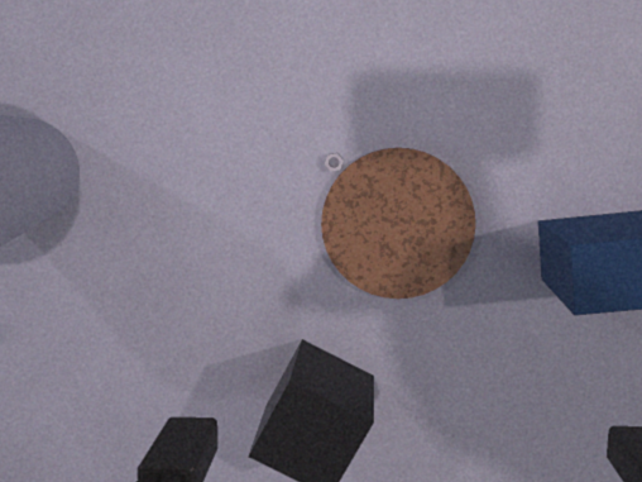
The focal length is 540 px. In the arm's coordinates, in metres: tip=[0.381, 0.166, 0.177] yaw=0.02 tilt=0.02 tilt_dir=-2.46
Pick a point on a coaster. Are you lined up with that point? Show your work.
Coaster: pixel (398, 223)
Where the gripper would land: (388, 218)
Error right in the image ≈ 0.006 m
Error up in the image ≈ -0.002 m
Image right, in the arm's axes = (cos(yaw), sin(yaw)) = (cos(0.02), sin(0.02)) = (1.000, 0.020)
Image up, in the arm's axes = (-sin(yaw), cos(yaw)) = (-0.020, 1.000)
Move = error right · image right + error up · image up = 0.006 · (1.000, 0.020) + (-0.002) · (-0.020, 1.000) = (0.006, -0.002) m
Target = tip + move = (0.381, 0.166) + (0.006, -0.002) = (0.387, 0.164) m
Distance to move = √(0.006² + (-0.002)²) = 0.006 m
Lined up (within 0.02 m)? 0.006 < 0.02, so yes
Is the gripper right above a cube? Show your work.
Cube: pixel (315, 418)
Where the gripper would land: (388, 218)
Error right in the image ≈ -0.038 m
Error up in the image ≈ -0.097 m
Image right, in the arm's axes = (cos(yaw), sin(yaw)) = (cos(0.02), sin(0.02)) = (1.000, 0.020)
Image up, in the arm's axes = (-sin(yaw), cos(yaw)) = (-0.020, 1.000)
Move = error right · image right + error up · image up = -0.038 · (1.000, 0.020) + (-0.097) · (-0.020, 1.000) = (-0.036, -0.098) m
Target = tip + move = (0.381, 0.166) + (-0.036, -0.098) = (0.345, 0.068) m
Distance to move = √((-0.036)² + (-0.098)²) = 0.104 m
Lined up (within 0.02 m)? 0.104 ≥ 0.02, so no
